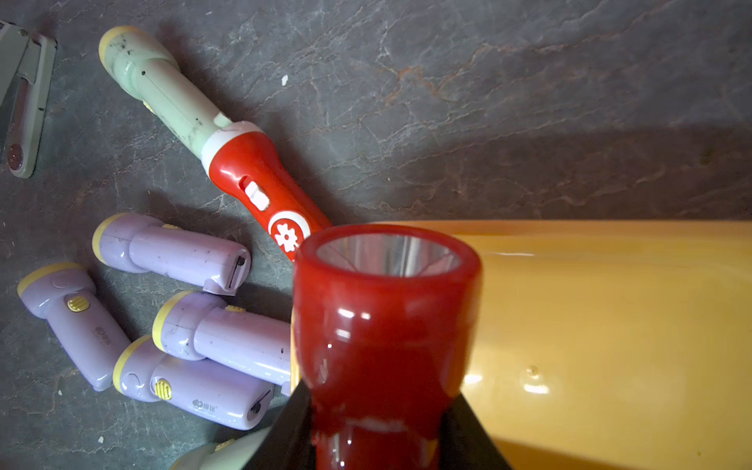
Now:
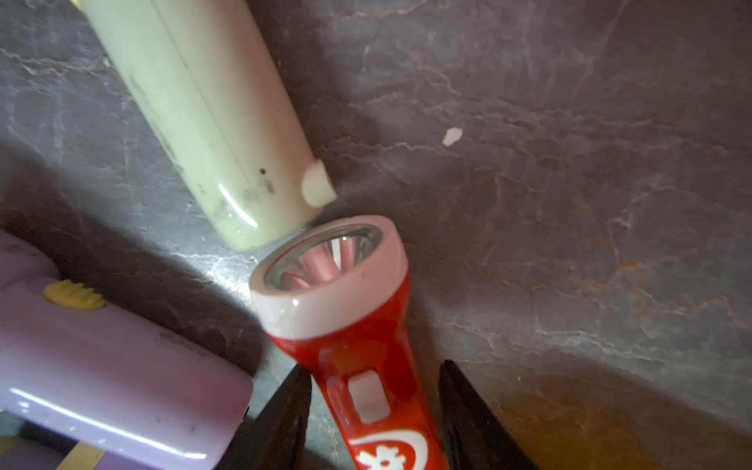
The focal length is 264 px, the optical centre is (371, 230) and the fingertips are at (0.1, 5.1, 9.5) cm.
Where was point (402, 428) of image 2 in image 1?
[282, 210]
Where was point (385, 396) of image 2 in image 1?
[263, 192]
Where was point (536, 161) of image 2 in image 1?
[323, 62]
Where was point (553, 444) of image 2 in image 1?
[447, 217]
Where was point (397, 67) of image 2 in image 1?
[254, 72]
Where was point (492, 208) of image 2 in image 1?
[316, 95]
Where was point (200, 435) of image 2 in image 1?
[212, 254]
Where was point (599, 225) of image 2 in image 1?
[372, 64]
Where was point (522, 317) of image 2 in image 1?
[365, 139]
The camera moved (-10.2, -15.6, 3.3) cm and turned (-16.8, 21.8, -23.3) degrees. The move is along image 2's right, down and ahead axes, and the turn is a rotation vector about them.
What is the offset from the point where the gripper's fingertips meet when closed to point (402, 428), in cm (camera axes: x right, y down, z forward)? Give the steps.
In image 1: (282, 210)
Lens distortion: small
Corrected for the turn = (282, 210) rotated by (16.8, -21.8, 23.3) degrees = (172, 41)
Disparity in y = 41 − 428 = -387 px
Pixels from centre = 41 − 230 = -189 px
Depth = (focal length × move down − pixels from centre × move ahead) ÷ disparity = (264 × (-15.6) − (-189) × 3.3) ÷ (-387) = (-4118.4 − (-623.7)) ÷ (-387) = -3494.7 ÷ (-387) = 9.0 cm
Right of the camera ≈ 1.1 cm
Down from the camera ≈ 6.3 cm
Offset = (right, down, depth) − fingertips = (1.1, 6.3, 9.0) − (0.1, 5.1, 9.5) = (1.0, 1.2, -0.5) cm
Between the fingers? yes
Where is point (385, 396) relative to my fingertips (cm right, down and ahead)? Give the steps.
In image 1: (263, 192)
Lens distortion: small
Corrected for the turn = (263, 192) rotated by (16.8, -21.8, 23.3) degrees = (148, -3)
Disparity in y = -3 − 396 = -399 px
Pixels from centre = -3 − 230 = -233 px
Depth = (focal length × move down − pixels from centre × move ahead) ÷ disparity = (264 × (-15.6) − (-233) × 3.3) ÷ (-399) = (-4118.4 − (-768.9)) ÷ (-399) = -3349.5 ÷ (-399) = 8.4 cm
Right of the camera ≈ 0.4 cm
Down from the camera ≈ 4.9 cm
Offset = (right, down, depth) − fingertips = (0.4, 4.9, 8.4) − (0.1, 5.1, 9.5) = (0.3, -0.2, -1.1) cm
Between the fingers? yes
